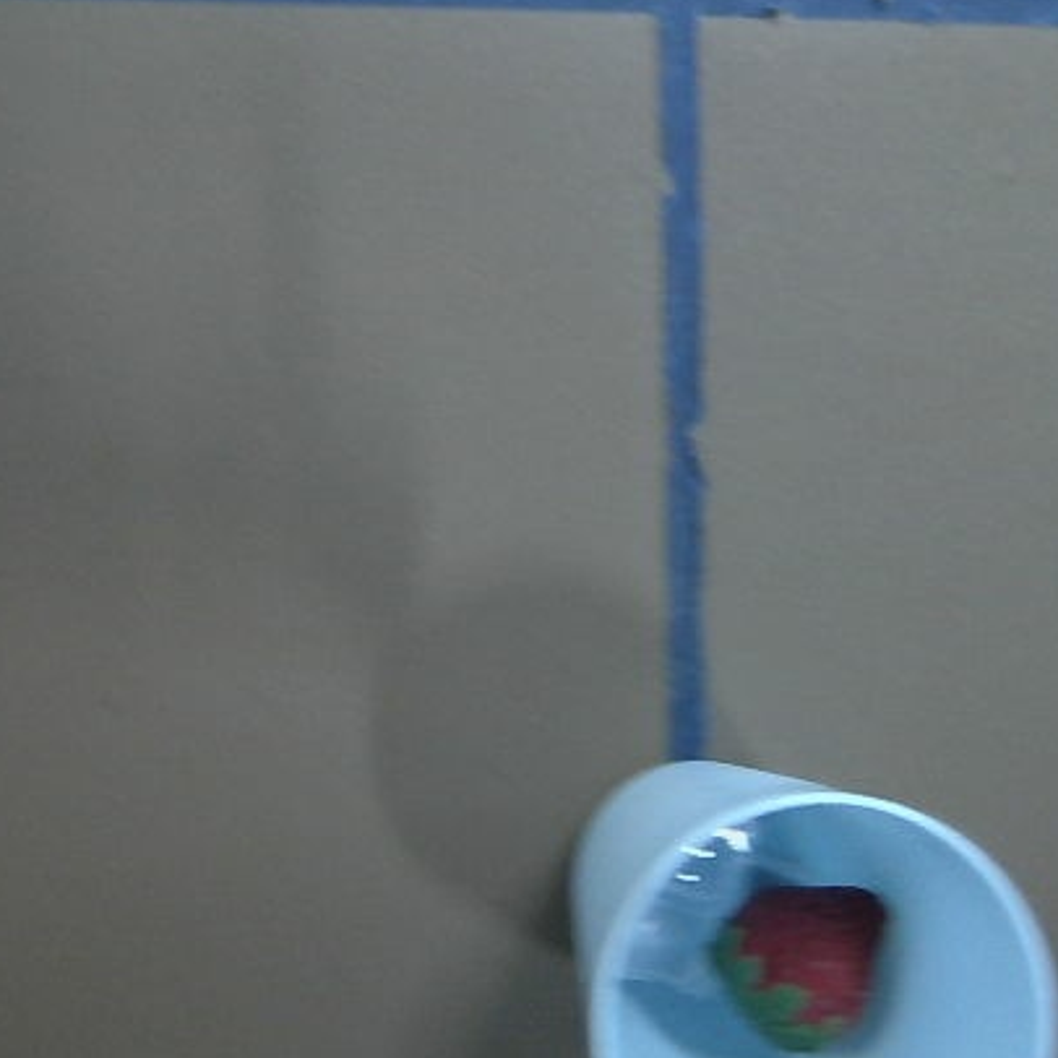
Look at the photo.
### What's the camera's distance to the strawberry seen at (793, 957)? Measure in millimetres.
258 mm

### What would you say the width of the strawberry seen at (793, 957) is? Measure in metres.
0.034 m

